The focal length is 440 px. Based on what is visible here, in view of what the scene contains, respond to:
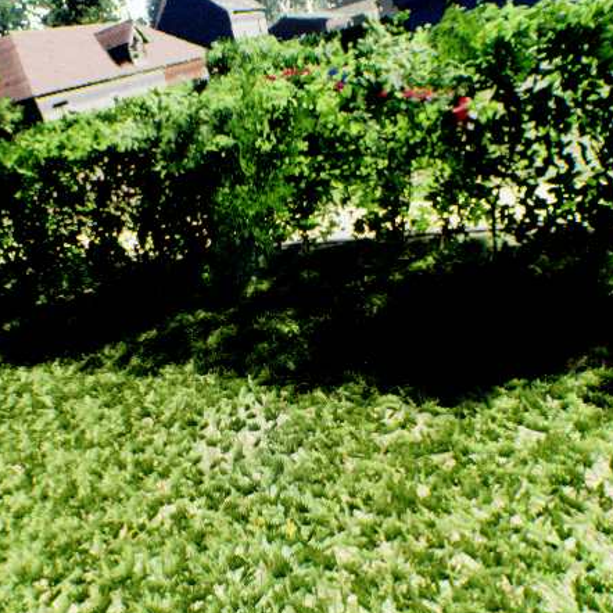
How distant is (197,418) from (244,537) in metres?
0.98

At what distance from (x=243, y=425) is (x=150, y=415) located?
765 mm

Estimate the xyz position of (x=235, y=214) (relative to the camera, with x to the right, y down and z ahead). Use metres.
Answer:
(-0.70, -0.86, 4.25)

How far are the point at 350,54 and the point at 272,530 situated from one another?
3824 millimetres

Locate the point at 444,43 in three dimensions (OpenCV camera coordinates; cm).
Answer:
(84, -164, 308)

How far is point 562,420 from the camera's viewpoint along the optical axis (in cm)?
238

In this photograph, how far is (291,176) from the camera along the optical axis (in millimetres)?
8061

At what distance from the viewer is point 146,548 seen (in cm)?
207

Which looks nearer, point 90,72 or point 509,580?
point 509,580

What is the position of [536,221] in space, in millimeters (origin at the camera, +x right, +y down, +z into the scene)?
(1587, -580, 3415)

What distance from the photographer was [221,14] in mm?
51399

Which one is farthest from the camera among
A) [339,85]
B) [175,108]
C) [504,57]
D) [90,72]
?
[90,72]

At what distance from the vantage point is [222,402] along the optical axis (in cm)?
296

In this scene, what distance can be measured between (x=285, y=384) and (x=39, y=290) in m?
4.47

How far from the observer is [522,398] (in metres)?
2.61

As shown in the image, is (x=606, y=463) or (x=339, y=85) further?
(x=339, y=85)

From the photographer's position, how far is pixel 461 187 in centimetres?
386

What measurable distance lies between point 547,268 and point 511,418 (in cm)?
178

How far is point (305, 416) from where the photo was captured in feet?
9.14

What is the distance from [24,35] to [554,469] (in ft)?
140

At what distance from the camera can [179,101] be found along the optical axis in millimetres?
3896

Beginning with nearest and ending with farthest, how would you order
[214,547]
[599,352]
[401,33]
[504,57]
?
[214,547] < [599,352] < [504,57] < [401,33]

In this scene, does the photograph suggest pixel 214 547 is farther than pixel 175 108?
No
